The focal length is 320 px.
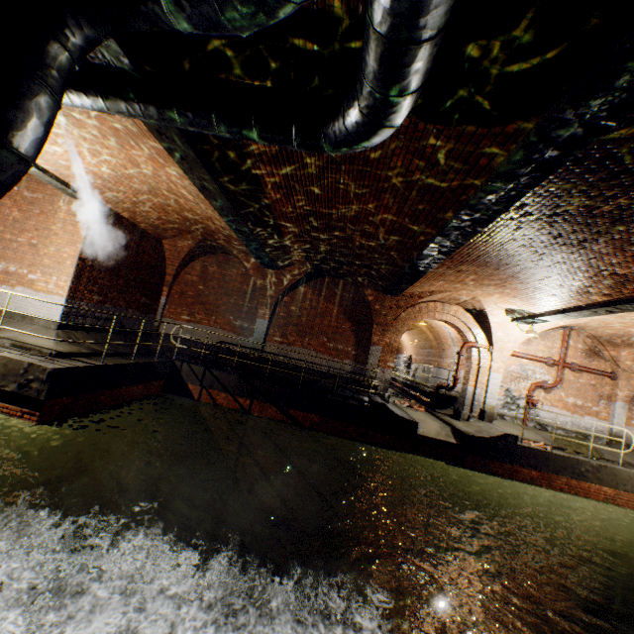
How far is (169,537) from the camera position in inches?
379

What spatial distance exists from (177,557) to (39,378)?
634cm

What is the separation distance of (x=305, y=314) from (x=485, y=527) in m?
9.98

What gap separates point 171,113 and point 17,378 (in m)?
6.46

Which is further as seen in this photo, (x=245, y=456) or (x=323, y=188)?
(x=245, y=456)

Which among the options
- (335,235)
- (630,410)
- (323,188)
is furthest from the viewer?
(630,410)

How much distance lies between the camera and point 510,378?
43.4ft

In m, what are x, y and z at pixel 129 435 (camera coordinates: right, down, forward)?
(-5.88, 3.71, 9.94)

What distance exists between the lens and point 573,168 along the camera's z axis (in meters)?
3.90

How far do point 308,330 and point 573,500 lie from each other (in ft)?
36.0

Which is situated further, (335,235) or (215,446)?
(215,446)

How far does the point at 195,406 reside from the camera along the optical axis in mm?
11445

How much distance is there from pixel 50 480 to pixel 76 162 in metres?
7.46

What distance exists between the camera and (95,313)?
10445mm

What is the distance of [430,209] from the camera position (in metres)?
5.70

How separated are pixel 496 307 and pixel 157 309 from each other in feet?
45.7

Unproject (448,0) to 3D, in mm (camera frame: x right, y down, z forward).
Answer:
(890, -2147, 2150)

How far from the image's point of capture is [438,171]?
4.67 metres

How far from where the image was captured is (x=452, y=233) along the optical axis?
5922mm

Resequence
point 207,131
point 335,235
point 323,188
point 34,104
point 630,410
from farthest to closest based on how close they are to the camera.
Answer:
point 630,410, point 335,235, point 323,188, point 207,131, point 34,104

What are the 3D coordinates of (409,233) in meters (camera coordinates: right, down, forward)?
(2.03, -1.84, 6.96)

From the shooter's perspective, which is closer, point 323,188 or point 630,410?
point 323,188

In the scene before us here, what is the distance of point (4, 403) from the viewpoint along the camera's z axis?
666cm
